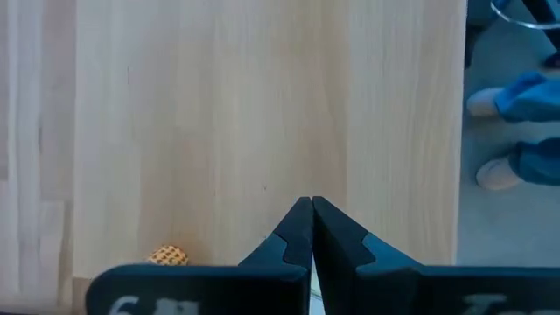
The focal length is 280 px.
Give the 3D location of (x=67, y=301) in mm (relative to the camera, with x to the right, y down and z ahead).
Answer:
(-306, 201, 399)

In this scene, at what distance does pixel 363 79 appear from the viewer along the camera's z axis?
0.223 m

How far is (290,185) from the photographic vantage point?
9.00 inches

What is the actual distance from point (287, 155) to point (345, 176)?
0.049 m

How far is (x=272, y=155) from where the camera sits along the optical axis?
0.228 metres

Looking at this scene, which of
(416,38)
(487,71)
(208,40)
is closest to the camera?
(416,38)

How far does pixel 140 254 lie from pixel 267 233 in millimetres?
256

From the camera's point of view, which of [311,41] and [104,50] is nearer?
[311,41]

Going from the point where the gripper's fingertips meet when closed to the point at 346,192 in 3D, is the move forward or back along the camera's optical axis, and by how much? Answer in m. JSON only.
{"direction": "forward", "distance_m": 0.118}

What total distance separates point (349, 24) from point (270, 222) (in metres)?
0.169

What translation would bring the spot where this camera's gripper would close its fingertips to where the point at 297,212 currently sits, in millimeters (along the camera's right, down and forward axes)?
(-5, -3, -19)

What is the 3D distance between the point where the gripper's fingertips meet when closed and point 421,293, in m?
0.074

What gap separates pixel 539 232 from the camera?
1132 millimetres

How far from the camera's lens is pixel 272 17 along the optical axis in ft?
0.730

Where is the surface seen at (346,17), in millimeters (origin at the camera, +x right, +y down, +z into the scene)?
(50, -112, 220)

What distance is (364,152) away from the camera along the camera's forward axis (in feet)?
0.739

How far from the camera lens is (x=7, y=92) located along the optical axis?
387 millimetres

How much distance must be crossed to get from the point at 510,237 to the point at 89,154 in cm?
144.7

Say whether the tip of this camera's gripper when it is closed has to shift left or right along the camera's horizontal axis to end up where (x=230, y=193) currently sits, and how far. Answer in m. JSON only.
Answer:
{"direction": "left", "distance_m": 0.052}

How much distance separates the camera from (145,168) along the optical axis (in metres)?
0.386

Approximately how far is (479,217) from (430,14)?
1201 mm

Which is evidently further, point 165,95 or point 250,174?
point 165,95

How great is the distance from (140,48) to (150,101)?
0.071 meters

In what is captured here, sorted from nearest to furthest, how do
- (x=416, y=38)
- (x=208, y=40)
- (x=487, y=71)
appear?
(x=416, y=38) < (x=208, y=40) < (x=487, y=71)

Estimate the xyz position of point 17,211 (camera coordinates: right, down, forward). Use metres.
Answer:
(-0.373, 0.072, 0.395)

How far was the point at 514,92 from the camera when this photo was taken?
38.07 inches

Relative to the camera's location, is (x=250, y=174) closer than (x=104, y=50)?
Yes
